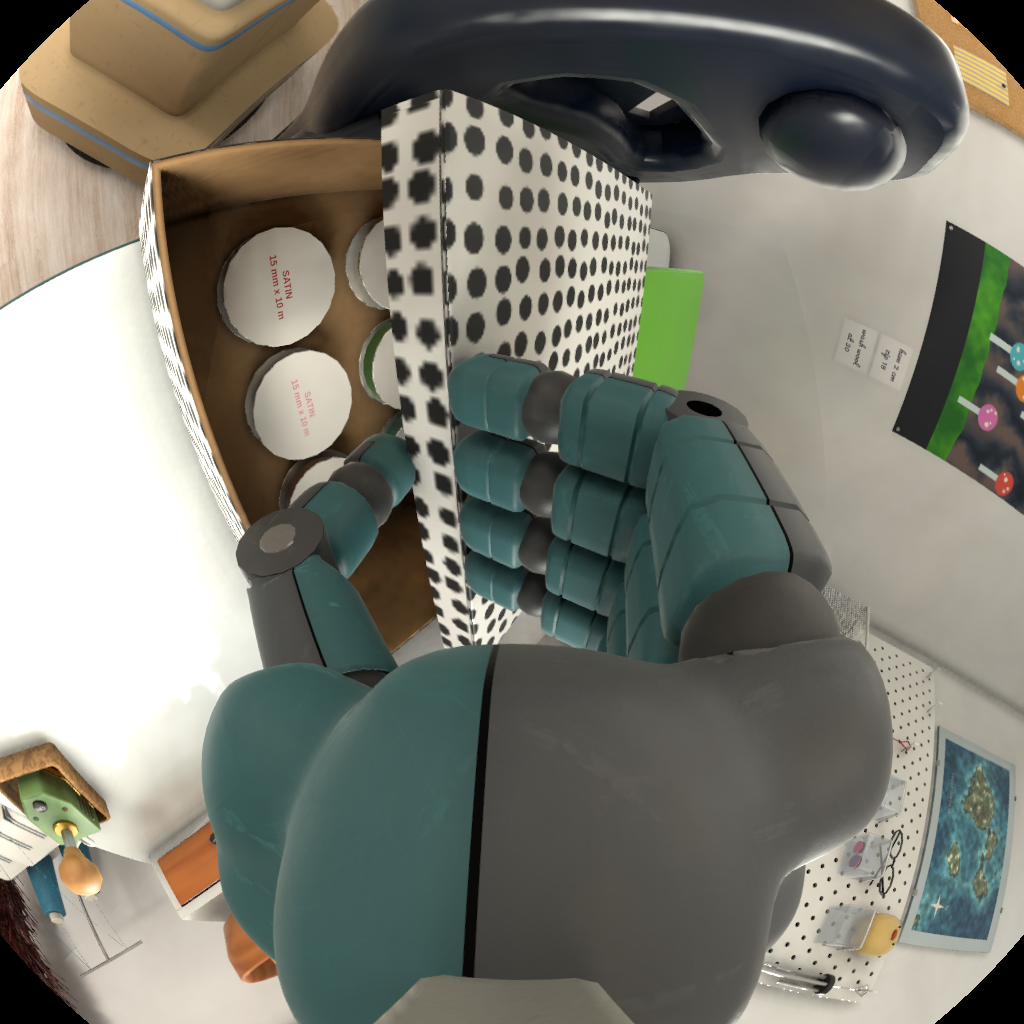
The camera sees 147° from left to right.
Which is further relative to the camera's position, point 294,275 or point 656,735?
point 294,275

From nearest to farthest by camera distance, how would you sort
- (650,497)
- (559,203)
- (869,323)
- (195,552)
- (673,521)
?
(673,521) < (650,497) < (559,203) < (195,552) < (869,323)

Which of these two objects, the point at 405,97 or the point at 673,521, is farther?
the point at 405,97

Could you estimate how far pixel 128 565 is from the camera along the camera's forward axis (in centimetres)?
17.1

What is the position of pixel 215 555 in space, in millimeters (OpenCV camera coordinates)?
(-209, 31, 227)

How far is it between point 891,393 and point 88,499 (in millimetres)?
1010

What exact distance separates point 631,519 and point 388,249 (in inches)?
4.65

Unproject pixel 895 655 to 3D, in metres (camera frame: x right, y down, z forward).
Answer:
(0.876, 0.328, 0.571)

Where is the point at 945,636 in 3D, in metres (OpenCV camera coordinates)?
(1.037, 0.298, 0.513)

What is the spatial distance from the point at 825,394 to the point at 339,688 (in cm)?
83.7

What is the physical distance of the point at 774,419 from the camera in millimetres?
663

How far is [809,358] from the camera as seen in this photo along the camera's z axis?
1.826 feet

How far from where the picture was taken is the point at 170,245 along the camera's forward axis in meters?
0.122

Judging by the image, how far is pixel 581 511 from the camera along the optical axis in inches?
4.63

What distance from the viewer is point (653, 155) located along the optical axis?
31.7 centimetres

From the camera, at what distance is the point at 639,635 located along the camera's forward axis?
8.3 cm

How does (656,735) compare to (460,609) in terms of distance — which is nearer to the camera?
(656,735)

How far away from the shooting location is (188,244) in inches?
5.14

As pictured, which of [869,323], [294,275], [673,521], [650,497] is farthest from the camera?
[869,323]

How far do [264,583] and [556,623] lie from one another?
0.360 feet

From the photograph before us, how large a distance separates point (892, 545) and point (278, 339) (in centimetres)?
102.9

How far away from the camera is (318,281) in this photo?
191 mm

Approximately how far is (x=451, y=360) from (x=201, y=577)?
0.243m
